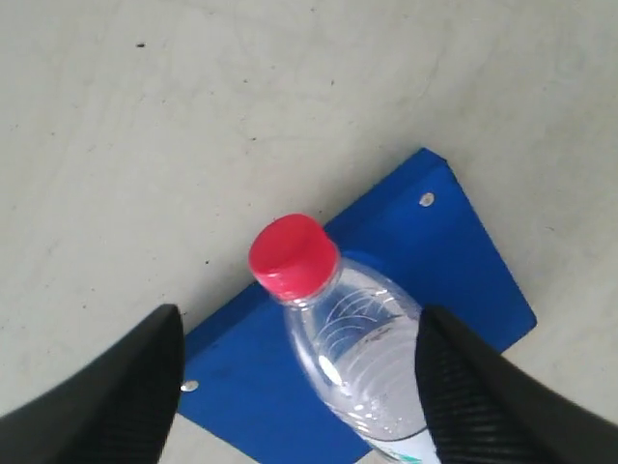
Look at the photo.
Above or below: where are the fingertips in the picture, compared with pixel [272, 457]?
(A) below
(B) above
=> B
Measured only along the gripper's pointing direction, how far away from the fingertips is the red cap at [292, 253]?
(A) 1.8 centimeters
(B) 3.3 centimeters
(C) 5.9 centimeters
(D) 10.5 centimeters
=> C
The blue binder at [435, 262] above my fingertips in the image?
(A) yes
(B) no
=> A
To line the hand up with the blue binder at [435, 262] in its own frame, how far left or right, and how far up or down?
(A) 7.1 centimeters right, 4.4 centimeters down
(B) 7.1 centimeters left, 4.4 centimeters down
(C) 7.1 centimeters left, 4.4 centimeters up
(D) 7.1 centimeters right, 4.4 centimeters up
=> A
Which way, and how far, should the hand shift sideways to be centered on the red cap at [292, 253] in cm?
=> 0.5 centimeters left
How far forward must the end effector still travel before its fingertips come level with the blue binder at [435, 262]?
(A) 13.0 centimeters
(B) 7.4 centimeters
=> A
